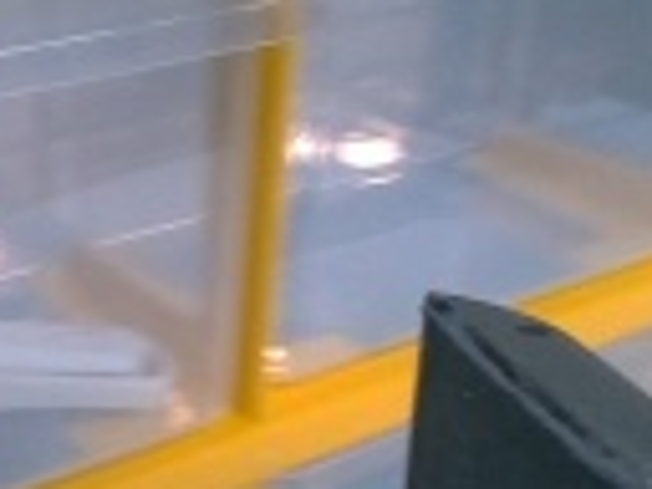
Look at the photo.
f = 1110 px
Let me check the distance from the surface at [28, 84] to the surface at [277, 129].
4.5 centimeters
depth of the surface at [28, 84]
13.2 centimeters
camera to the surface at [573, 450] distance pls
8.6 centimeters
